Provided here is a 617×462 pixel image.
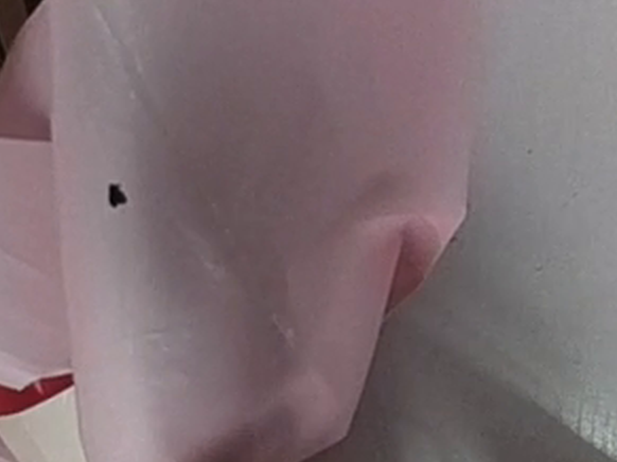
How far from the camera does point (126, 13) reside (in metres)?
0.084

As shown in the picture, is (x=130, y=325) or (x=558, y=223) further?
(x=558, y=223)

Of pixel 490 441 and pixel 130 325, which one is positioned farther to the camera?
pixel 490 441

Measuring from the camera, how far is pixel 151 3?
3.36 inches

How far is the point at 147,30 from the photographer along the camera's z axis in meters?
0.086

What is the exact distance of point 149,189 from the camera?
0.309ft

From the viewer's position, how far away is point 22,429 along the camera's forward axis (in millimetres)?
119

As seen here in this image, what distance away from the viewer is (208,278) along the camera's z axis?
10.4 cm

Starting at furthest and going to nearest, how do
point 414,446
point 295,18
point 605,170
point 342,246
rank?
1. point 414,446
2. point 605,170
3. point 342,246
4. point 295,18

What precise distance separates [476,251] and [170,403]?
81 millimetres

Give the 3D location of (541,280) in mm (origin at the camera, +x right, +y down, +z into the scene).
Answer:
(52, 11, 156)

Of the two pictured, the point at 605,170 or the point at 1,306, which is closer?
the point at 1,306

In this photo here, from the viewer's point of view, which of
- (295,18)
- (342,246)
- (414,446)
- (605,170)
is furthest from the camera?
(414,446)

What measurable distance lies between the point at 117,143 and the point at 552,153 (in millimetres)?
100

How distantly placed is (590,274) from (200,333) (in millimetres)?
90

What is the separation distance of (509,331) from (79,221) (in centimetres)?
10.3

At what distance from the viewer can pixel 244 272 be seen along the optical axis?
0.353 ft

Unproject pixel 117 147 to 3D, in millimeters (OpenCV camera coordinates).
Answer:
(-24, -11, 91)

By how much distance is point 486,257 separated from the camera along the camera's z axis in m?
0.160

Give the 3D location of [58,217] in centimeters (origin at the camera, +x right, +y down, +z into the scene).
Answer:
(-3.7, -0.2, 10.3)

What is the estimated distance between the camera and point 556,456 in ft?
0.518
